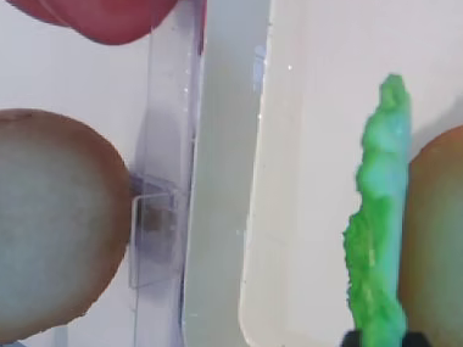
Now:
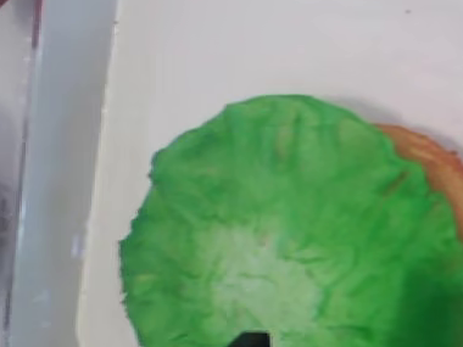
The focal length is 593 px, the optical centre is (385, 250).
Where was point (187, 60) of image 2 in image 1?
[339, 56]
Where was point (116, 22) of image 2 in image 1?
[271, 23]
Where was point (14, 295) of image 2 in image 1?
[187, 285]
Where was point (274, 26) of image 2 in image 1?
[428, 15]
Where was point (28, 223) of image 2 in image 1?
[198, 219]
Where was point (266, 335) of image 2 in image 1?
on the gripper
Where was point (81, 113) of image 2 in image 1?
[241, 114]
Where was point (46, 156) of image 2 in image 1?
[213, 156]
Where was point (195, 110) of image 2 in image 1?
[347, 105]
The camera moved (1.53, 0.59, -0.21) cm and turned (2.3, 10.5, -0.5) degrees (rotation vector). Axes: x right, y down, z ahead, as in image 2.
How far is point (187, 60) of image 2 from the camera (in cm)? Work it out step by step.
In image 1: (339, 56)
Lens distortion: small
Without the rotation = (339, 56) rotated by (-2.3, -10.5, 0.5) degrees = (230, 76)
Disparity in x = 230 - 187 = 43 px
Pixels from centre = 230 - 385 = -155 px
Depth = (focal length * move right - pixels from centre * move ahead) / disparity = (593 * 1.53 - (-155) * (-0.21)) / 43 = (907.29 - 32.55) / 43 = 874.74 / 43 = 20.3 cm
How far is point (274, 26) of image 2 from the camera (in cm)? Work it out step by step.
In image 1: (428, 15)
Lens distortion: small
Without the rotation = (428, 15) rotated by (-2.3, -10.5, 0.5) degrees = (321, 41)
Disparity in x = 321 - 274 = 47 px
Pixels from centre = 321 - 385 = -64 px
Depth = (focal length * move right - pixels from centre * move ahead) / disparity = (593 * 1.53 - (-64) * (-0.21)) / 47 = (907.29 - 13.44) / 47 = 893.85 / 47 = 19.0 cm
